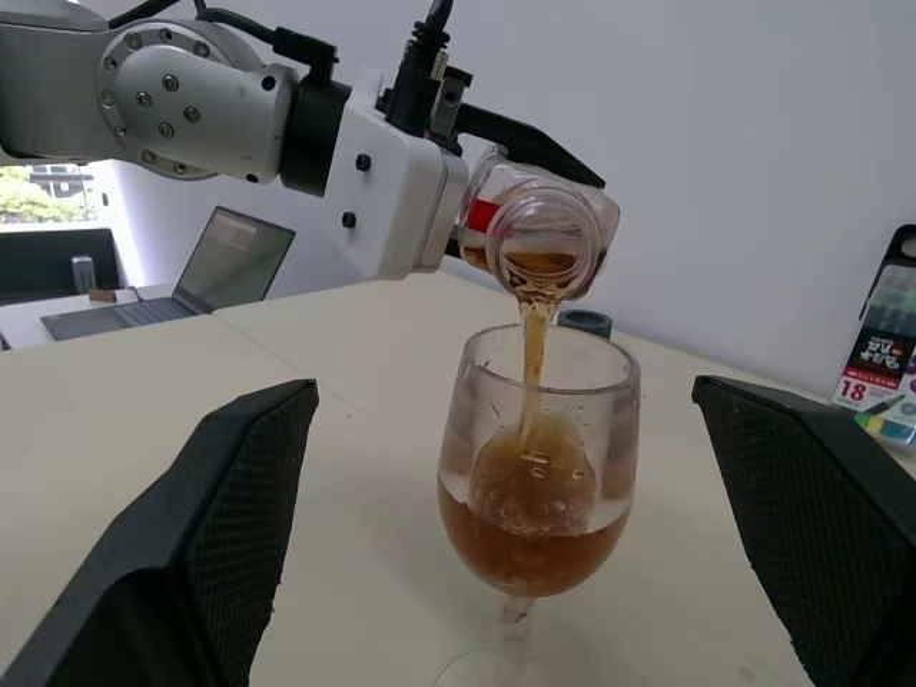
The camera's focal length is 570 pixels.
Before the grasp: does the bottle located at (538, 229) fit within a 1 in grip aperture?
no
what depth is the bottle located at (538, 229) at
0.18 m
